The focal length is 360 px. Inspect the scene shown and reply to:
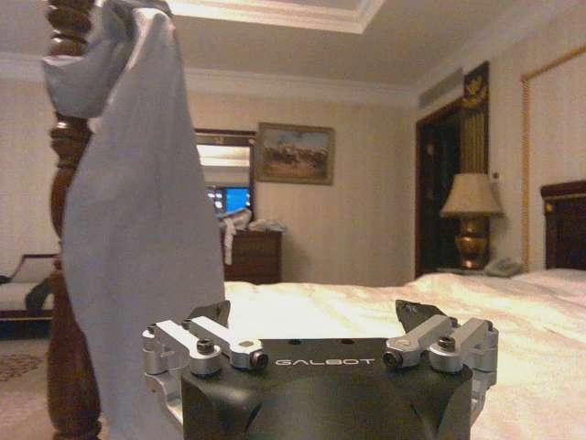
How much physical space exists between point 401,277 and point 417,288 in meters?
2.19

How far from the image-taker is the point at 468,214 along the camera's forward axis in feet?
8.63

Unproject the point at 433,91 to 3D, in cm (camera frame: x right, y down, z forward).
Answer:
(143.5, -137.1, 369.1)

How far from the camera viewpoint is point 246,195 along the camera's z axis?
3.70m

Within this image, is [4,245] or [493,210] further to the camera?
[4,245]

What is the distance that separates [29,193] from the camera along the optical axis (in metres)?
3.36

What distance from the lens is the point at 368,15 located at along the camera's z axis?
2757 millimetres

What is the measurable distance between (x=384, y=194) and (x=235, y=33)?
220.4 cm

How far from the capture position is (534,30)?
246.9cm

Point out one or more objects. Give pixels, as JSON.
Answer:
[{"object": "dark turned-wood stand", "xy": [60, 200]}]

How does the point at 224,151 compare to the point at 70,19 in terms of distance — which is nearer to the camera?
the point at 70,19

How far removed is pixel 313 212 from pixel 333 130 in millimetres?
917

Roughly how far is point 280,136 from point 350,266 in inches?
62.27

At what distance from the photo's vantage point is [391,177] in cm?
403.3

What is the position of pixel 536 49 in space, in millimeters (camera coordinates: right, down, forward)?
(1659, -1202, 2450)

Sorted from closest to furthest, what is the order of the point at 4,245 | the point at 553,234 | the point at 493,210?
the point at 553,234, the point at 493,210, the point at 4,245

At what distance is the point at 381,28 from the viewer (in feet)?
9.49

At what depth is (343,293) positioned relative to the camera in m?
1.65
